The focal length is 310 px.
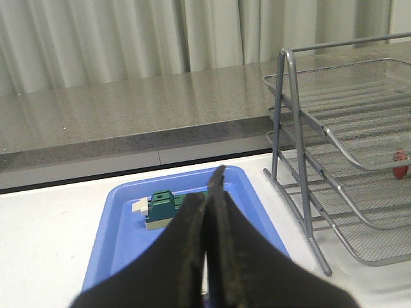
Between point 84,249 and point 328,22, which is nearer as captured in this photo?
point 84,249

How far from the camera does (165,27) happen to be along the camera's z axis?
1.116m

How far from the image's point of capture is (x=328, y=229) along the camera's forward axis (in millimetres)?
480

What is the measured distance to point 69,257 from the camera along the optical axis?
1.602 feet

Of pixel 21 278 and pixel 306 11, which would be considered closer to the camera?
pixel 21 278

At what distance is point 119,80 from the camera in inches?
46.07

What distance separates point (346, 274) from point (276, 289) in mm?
407

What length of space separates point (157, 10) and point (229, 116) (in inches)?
23.73

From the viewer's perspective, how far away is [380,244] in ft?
1.392

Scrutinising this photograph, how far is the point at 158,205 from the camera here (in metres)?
0.500

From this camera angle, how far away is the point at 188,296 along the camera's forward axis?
65mm

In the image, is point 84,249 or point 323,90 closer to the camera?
point 84,249

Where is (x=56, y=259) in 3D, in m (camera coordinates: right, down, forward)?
(-0.229, 0.183, 0.485)

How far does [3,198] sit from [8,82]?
643mm

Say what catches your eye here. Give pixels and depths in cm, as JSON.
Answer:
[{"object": "rack", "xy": [340, 147], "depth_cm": 34.3}]

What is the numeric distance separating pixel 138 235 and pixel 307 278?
0.475 metres

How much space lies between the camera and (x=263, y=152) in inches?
28.96

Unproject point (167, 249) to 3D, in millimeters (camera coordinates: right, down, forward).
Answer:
(-10, 27, 79)
